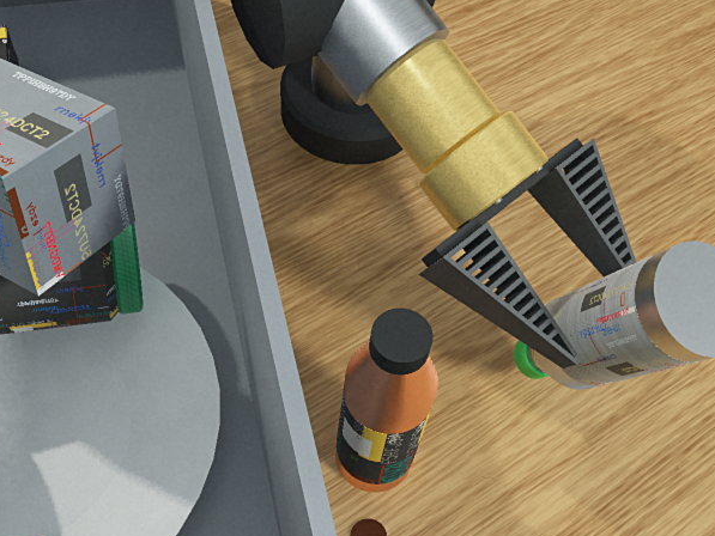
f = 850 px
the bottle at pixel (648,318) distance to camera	398 millimeters
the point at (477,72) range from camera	736 millimeters
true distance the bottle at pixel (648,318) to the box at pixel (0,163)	308 millimeters
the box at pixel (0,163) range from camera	393 millimeters
